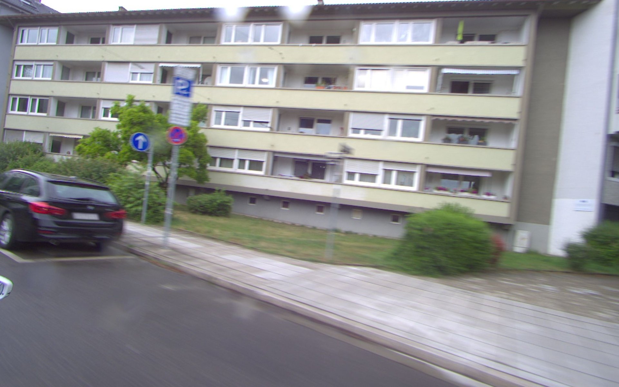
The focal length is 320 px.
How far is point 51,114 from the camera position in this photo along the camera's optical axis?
25.1 metres

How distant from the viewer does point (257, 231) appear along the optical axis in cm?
1263

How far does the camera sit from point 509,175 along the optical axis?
58.0 feet

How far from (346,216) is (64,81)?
24052 mm

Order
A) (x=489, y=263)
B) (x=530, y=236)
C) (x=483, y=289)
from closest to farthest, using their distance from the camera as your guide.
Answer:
(x=483, y=289) < (x=489, y=263) < (x=530, y=236)

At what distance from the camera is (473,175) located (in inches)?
700

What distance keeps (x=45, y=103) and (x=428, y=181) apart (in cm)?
3303

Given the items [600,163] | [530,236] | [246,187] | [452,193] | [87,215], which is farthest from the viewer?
[246,187]

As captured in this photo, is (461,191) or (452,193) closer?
(461,191)

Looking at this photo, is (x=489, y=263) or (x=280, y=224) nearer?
(x=489, y=263)

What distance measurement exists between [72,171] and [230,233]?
8.99m

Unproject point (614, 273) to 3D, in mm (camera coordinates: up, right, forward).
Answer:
(-2533, 11241, 11756)

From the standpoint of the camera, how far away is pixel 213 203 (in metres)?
16.4

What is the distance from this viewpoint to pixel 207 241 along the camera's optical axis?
914cm

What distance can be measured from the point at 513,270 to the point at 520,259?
8.34ft

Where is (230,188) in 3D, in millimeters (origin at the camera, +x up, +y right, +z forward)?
(864, -5333, 20982)

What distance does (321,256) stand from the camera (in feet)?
28.3

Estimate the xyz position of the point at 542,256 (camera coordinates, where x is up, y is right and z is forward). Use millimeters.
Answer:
(-2535, 11302, 15543)

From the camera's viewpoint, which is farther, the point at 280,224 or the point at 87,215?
the point at 280,224

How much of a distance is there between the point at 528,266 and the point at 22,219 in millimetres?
13629

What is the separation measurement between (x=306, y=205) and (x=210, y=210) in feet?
21.2

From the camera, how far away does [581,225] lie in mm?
15789

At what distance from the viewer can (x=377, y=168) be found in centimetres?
1889
